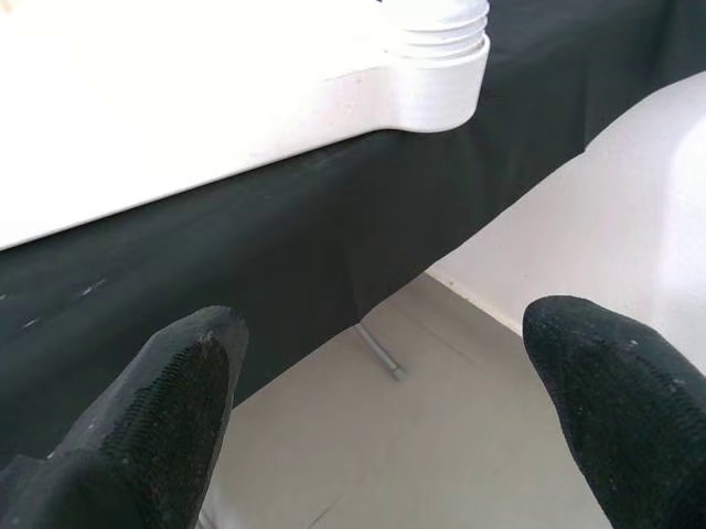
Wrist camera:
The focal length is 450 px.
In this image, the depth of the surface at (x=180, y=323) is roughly 8.5 centimetres.
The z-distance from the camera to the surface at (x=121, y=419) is 6.2 centimetres.
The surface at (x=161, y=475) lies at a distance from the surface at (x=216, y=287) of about 16.5 centimetres.
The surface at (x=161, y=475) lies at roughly 6.4 centimetres from the camera.
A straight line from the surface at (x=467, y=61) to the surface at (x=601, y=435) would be 21.5 centimetres long.
